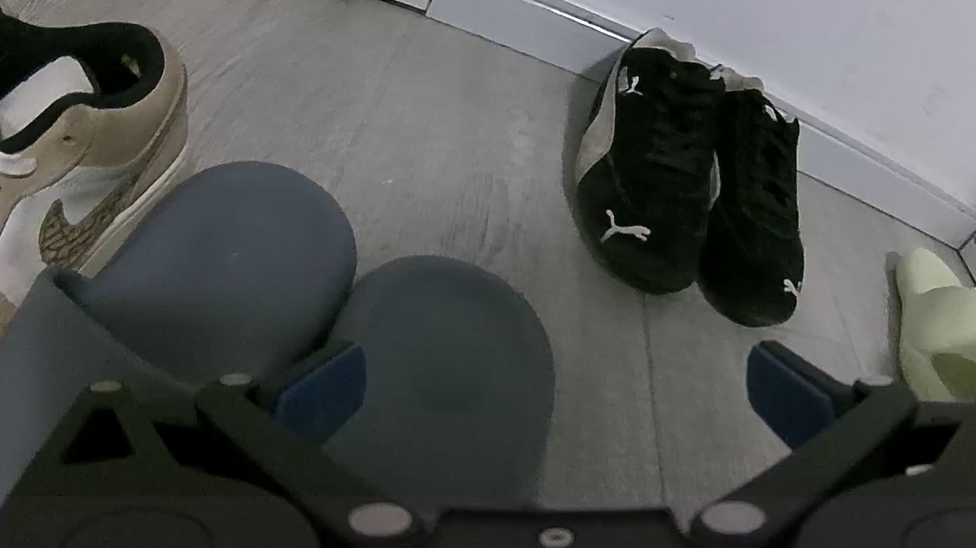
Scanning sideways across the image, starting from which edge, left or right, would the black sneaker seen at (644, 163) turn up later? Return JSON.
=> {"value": "left"}
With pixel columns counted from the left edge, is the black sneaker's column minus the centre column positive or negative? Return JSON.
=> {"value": "positive"}
